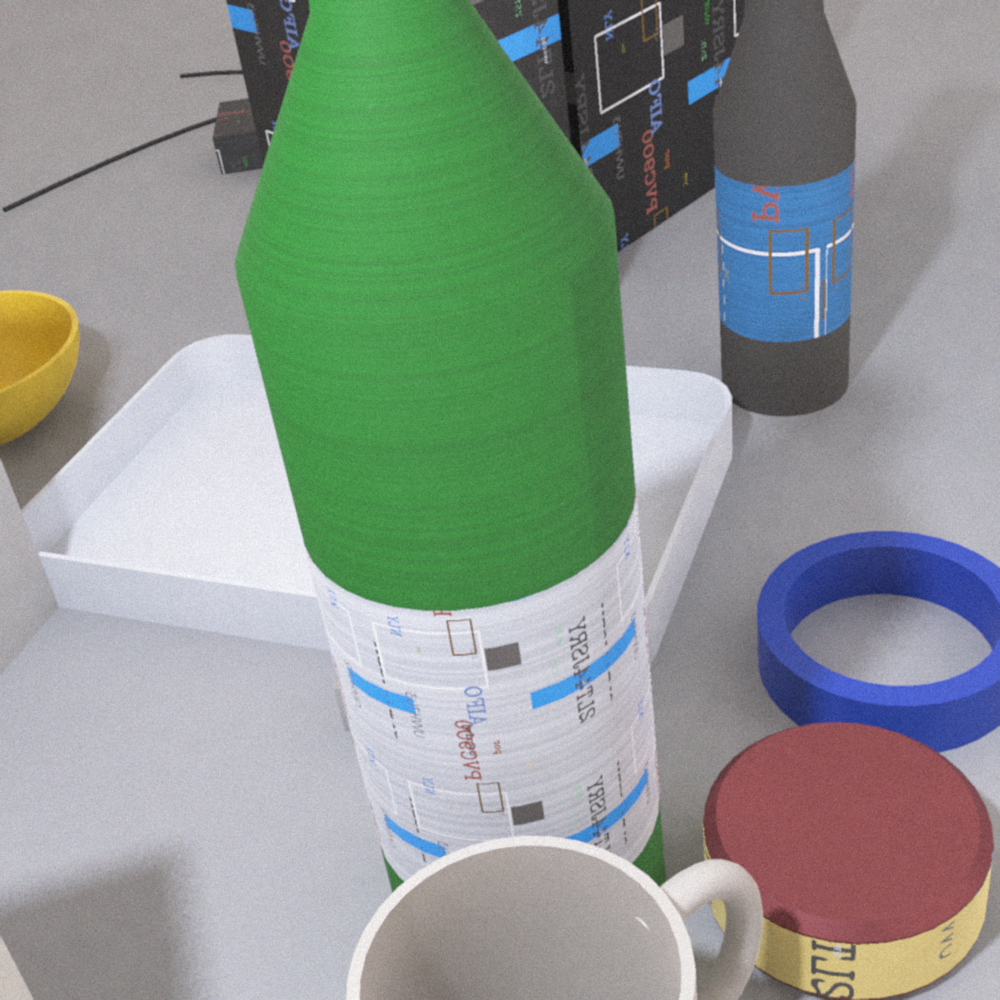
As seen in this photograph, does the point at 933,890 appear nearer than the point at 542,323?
No

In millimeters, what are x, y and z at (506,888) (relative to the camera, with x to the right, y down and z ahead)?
(2, 99, 365)

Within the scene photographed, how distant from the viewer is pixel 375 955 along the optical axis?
34.1cm

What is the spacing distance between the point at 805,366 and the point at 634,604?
30.7 centimetres

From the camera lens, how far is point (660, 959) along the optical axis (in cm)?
35.1

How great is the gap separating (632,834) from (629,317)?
39.7cm

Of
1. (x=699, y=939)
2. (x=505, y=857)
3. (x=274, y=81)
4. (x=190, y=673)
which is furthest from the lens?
(x=274, y=81)

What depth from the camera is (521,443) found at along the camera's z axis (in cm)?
31.6

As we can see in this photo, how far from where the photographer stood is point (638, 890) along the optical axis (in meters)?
0.345

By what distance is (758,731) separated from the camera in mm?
507

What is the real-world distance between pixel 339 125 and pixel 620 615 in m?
0.145

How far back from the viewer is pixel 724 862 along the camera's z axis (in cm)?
36.5

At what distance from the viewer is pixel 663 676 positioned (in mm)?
535

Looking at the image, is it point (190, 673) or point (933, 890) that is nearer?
point (933, 890)

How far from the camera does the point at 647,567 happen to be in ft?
1.913

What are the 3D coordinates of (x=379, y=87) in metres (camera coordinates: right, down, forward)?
(-0.024, -0.083, 0.287)

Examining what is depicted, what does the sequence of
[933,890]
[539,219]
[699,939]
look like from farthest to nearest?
1. [699,939]
2. [933,890]
3. [539,219]

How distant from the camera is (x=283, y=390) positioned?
12.68 inches

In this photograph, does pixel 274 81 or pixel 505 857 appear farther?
pixel 274 81

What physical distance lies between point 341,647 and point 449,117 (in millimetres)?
145

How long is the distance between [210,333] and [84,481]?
0.537ft

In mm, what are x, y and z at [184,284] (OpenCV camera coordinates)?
(-188, -129, 853)

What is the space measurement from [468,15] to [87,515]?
1.392 feet
